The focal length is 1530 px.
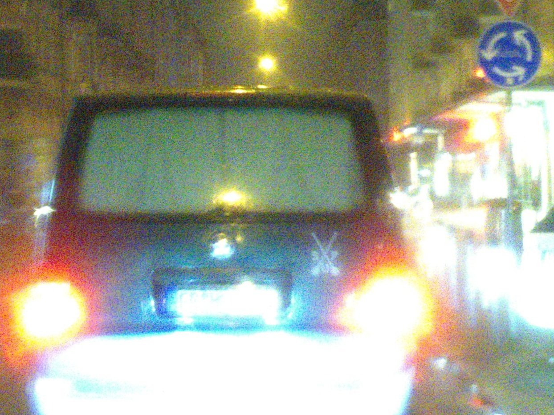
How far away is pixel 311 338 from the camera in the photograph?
6924mm

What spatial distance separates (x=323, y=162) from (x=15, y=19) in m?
41.9

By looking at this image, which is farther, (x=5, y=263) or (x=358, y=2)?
(x=358, y=2)

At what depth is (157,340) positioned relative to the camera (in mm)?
6925

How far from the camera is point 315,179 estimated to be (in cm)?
712

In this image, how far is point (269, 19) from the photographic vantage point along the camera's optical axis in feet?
22.8

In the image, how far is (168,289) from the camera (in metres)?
6.92

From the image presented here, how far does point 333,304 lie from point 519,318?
465 cm

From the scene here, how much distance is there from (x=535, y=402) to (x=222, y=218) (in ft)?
13.5

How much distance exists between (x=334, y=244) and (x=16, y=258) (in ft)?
4.76

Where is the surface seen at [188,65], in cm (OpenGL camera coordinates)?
(-40, 64, -691)

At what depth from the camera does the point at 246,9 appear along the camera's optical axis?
6.96 metres

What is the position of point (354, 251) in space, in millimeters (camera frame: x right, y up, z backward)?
(352, -197, -6967)

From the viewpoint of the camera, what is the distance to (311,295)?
695 cm

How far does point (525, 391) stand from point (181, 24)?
4928mm

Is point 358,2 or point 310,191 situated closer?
point 310,191

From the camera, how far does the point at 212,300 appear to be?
6976 mm

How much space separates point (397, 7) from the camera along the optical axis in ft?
43.9

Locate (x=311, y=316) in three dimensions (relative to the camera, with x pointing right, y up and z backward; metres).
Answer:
(0.16, -0.49, -6.97)

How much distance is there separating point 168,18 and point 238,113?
1.89ft
